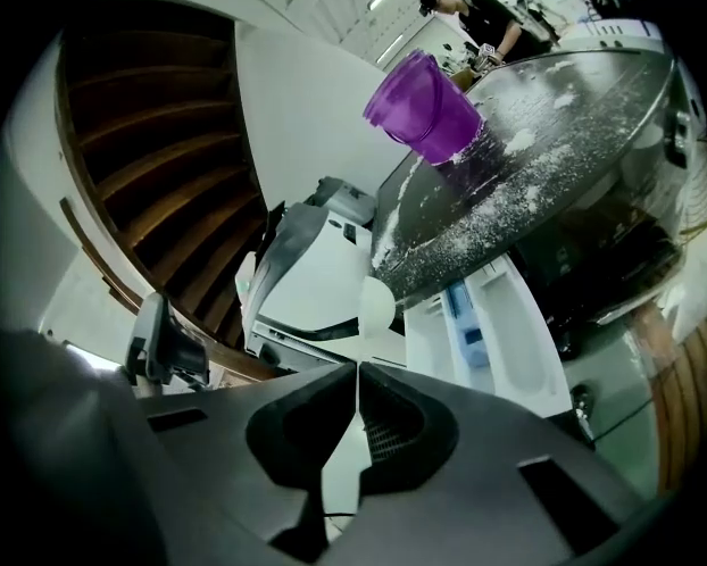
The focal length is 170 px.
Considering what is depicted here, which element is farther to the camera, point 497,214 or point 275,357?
point 275,357

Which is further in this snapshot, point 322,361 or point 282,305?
point 322,361

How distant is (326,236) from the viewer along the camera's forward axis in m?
0.513

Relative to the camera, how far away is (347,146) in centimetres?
119.0

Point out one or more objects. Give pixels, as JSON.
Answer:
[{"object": "white plastic scoop", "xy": [376, 308]}]

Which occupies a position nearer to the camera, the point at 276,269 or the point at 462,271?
the point at 462,271

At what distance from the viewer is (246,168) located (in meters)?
1.192

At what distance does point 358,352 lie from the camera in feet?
1.928

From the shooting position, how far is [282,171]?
1342mm

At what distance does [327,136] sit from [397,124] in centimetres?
133.7

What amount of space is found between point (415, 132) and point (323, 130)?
136.4 centimetres

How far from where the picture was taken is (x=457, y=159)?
0.221 meters

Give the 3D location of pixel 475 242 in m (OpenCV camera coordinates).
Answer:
(0.116, -0.038, 0.139)

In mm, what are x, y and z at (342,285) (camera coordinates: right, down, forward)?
(-31, 8, 493)

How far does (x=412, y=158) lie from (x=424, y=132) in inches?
9.78

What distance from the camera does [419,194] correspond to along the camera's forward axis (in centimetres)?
28.5

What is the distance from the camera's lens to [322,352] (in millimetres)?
599

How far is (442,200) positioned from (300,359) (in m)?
0.691
